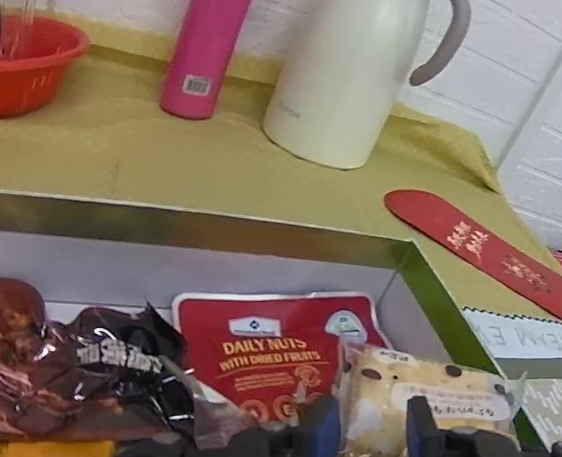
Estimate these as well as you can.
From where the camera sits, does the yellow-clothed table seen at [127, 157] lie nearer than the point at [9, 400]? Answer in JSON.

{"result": false}

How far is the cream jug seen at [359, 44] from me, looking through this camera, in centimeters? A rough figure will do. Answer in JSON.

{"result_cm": 47}

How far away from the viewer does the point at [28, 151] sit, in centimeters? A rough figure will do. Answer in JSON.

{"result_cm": 38}

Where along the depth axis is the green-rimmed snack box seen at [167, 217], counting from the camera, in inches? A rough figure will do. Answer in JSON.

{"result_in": 10}

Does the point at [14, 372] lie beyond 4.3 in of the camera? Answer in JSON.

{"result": true}

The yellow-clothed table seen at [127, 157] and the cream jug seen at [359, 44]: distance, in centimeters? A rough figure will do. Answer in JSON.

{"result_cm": 25}

